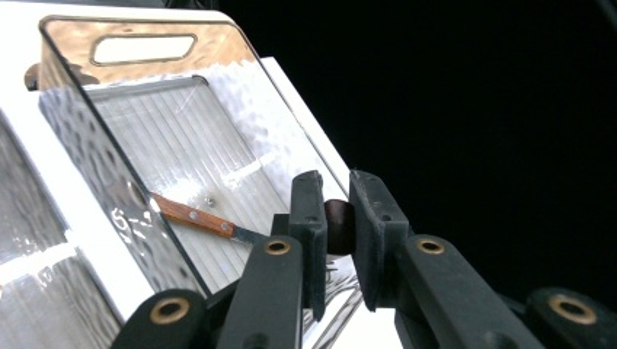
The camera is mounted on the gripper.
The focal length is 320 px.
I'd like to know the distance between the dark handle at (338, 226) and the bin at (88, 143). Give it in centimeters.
I get 18.0 cm.
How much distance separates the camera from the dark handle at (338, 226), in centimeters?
About 9.5 cm from the camera.
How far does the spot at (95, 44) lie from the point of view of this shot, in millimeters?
Roughly 217 mm.
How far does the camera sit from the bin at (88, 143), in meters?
It's 0.195 m away.
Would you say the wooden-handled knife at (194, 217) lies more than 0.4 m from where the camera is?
No.
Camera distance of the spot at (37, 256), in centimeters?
The spot at (37, 256) sits about 18.7 cm away.
